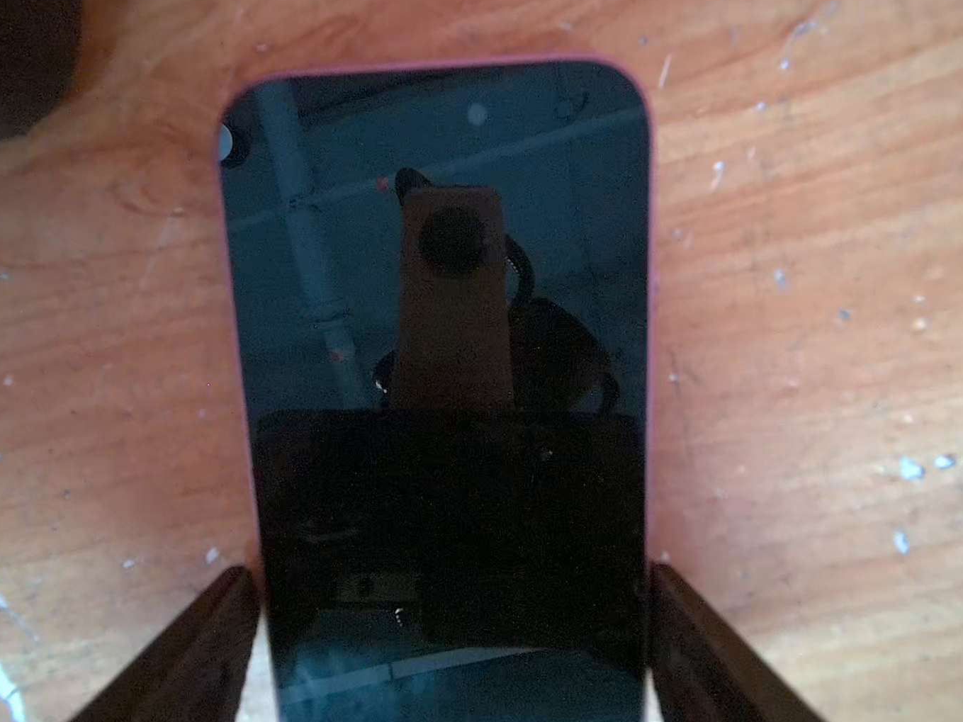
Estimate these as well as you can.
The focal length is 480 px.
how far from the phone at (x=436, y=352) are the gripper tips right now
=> 4.8 cm
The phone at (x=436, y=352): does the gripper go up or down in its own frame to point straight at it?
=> up
